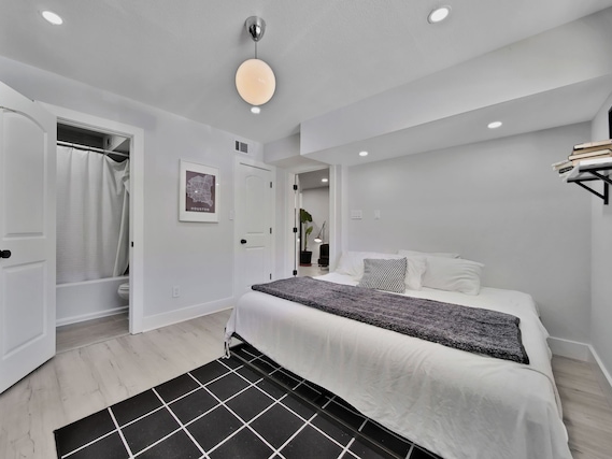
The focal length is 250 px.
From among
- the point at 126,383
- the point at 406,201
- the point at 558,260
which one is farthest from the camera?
the point at 406,201

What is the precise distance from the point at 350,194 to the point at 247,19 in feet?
8.07

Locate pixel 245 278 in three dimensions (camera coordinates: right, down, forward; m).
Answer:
(-0.94, 0.76, 3.81)

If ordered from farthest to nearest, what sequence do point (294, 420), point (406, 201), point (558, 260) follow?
point (406, 201)
point (558, 260)
point (294, 420)

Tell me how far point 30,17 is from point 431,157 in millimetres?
3564

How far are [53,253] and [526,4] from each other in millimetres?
3869

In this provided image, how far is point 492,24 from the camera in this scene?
167 centimetres

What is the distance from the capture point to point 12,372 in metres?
1.69

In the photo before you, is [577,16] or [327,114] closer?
[577,16]

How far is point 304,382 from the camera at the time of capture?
1872 mm

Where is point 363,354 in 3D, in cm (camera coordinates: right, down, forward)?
(32, 70, 143)

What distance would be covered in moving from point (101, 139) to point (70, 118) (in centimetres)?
168

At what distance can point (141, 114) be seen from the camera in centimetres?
267

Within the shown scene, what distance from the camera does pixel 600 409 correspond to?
1.64 m

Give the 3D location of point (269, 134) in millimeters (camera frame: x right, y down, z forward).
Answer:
(-544, -1367, 3607)

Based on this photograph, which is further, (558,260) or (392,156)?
(392,156)

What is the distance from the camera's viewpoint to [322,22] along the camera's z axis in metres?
1.63

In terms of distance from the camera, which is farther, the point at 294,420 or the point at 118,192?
the point at 118,192

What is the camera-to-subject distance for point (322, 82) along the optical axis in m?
2.29

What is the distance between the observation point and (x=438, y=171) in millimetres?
2947

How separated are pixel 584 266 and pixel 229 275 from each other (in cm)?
376

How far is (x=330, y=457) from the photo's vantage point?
1.26 meters

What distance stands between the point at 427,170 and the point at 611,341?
201 cm
